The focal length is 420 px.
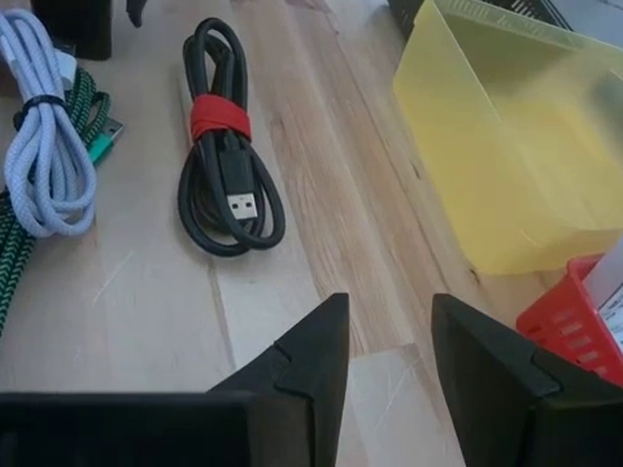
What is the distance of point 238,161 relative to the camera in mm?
199

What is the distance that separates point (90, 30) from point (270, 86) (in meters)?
0.097

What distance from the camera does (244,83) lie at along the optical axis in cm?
22.6

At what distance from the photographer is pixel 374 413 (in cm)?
18.0

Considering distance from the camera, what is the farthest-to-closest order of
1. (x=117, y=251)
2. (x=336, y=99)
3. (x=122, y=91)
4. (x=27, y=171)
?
(x=336, y=99) → (x=122, y=91) → (x=117, y=251) → (x=27, y=171)

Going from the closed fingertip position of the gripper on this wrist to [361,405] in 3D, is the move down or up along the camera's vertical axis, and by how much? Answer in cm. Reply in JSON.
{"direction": "down", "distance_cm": 5.5}

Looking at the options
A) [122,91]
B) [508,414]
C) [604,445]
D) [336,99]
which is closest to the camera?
[604,445]

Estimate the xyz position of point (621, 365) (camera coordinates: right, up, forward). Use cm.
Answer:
(13.4, -5.7, 16.8)

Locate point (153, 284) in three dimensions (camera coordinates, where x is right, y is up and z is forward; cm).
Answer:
(-6.4, -2.1, 17.8)

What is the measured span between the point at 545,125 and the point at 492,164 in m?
0.204

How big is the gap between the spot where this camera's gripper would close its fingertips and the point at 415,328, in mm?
111

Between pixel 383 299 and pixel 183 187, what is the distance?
4.31 inches

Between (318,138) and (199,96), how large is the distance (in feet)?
0.250

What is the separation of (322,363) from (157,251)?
0.451 ft

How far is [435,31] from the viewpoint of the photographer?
25.3cm

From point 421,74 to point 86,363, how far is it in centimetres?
24.3

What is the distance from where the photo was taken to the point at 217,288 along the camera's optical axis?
0.187m

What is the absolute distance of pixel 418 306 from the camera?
217 mm

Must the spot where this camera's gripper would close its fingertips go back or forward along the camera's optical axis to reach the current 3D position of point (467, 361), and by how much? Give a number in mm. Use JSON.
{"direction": "back", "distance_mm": 28}

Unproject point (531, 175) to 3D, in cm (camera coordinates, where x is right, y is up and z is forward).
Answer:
(10.8, 2.8, 19.7)

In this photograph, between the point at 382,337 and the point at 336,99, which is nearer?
the point at 382,337

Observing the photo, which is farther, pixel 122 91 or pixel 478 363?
pixel 122 91

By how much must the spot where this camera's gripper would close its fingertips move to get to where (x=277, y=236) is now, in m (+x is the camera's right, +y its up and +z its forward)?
(-0.036, 0.018, 0.084)

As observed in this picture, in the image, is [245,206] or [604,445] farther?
[245,206]

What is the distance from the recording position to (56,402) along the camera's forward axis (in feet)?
0.123

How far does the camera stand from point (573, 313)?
0.189 meters

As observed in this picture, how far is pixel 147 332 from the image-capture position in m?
0.168
